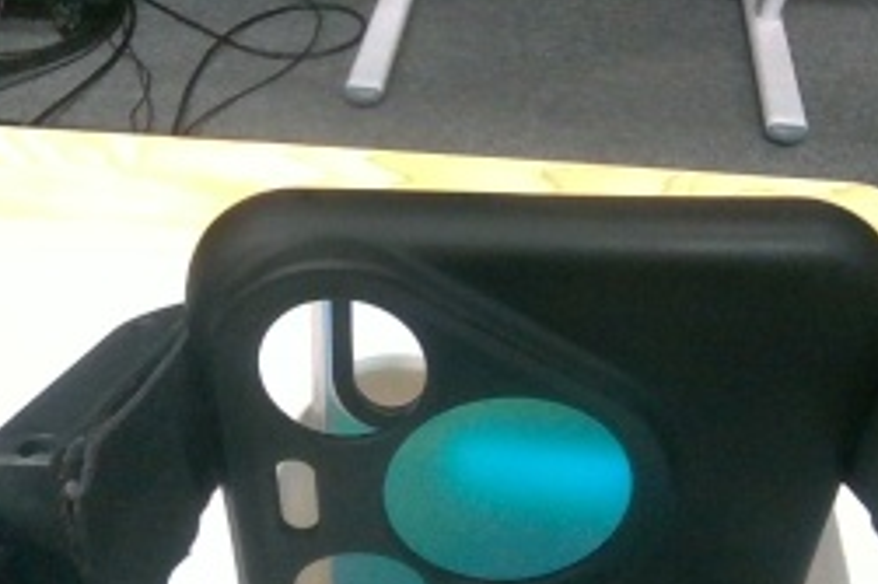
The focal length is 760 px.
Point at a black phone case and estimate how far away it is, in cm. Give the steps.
Pixel: (550, 463)
Endpoints: (222, 458), (848, 458)
Apparent size = 848 - 222 = 626 px
True size ~ 7.3 cm
Distance = focal length * true size / apparent size = 760 * 7.3 / 626 = 8.9 cm
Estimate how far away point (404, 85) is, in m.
1.438
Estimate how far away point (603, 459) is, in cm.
8.7
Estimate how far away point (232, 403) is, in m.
0.086
